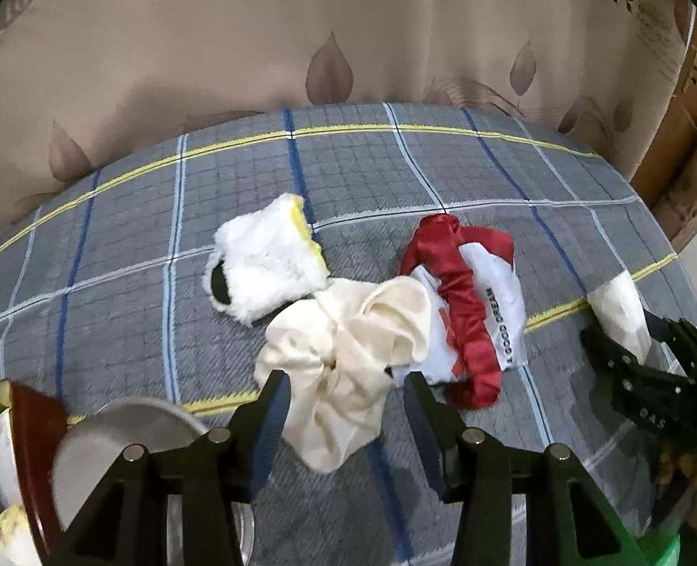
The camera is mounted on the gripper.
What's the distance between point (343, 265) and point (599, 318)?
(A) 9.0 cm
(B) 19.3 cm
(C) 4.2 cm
B
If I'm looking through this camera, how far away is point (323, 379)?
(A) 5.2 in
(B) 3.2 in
A
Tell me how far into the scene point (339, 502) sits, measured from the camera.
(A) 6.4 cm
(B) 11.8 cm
B
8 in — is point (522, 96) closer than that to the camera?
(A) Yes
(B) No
B
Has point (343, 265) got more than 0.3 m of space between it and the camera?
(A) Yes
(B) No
B
